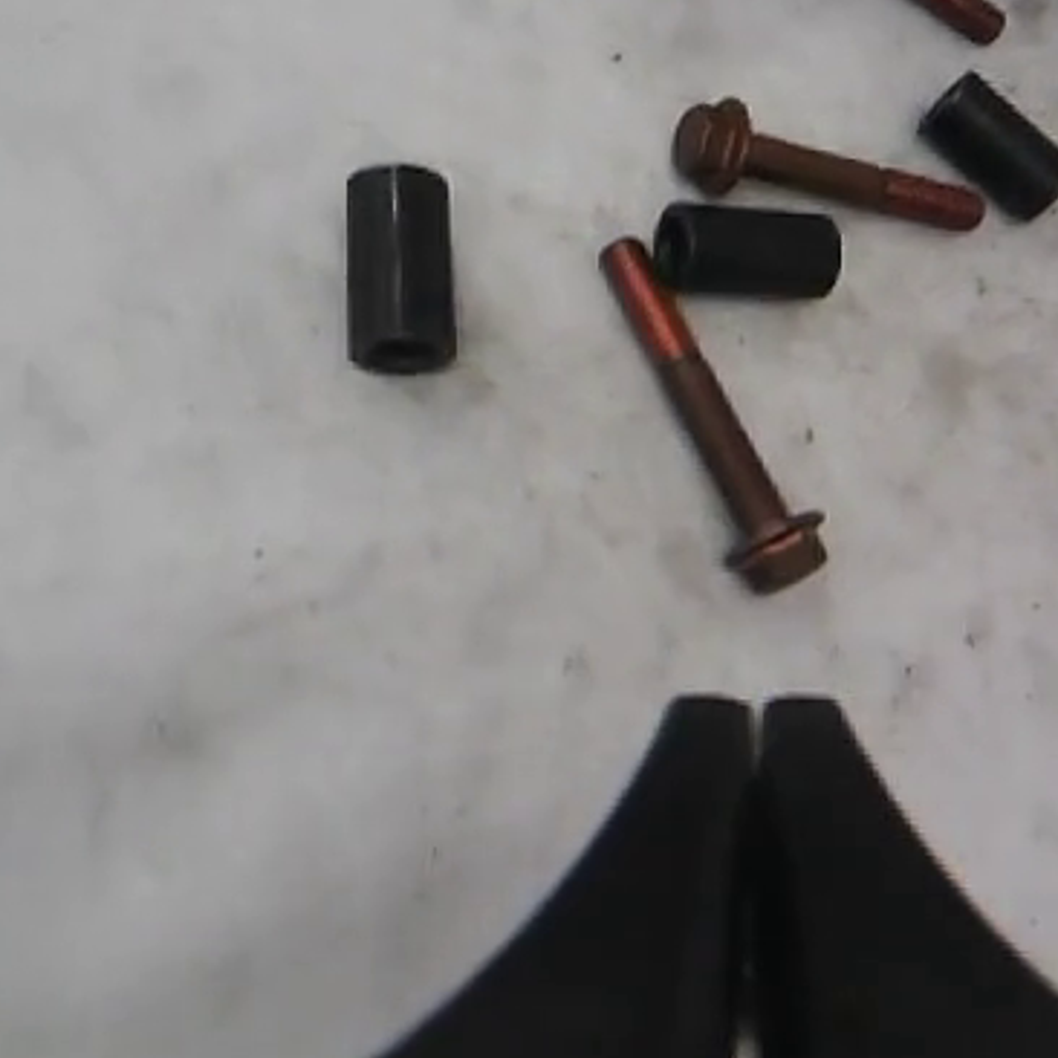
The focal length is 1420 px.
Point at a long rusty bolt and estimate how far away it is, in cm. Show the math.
Pixel: (781, 550)
Edge pixels: (618, 306), (801, 580)
Span in pixels = sqrt((801 - 618)^2 + (580 - 306)^2) = 329 px
Real span: about 6.4 cm
Depth = focal length * real span / span in pixels = 1420 * 6.4 / 329 = 27.6 cm
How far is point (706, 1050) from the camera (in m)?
0.07
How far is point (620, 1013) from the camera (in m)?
0.07
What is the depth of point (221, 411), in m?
0.23
